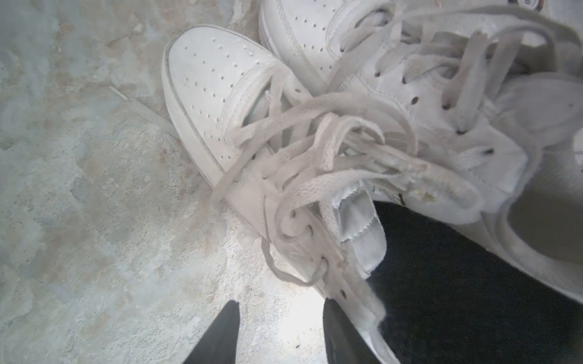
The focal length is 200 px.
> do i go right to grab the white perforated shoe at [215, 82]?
nope
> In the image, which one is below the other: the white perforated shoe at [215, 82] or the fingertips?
the fingertips
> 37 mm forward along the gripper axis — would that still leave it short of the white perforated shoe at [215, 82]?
yep
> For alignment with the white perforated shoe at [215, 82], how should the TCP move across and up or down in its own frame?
46 mm left and 88 mm up
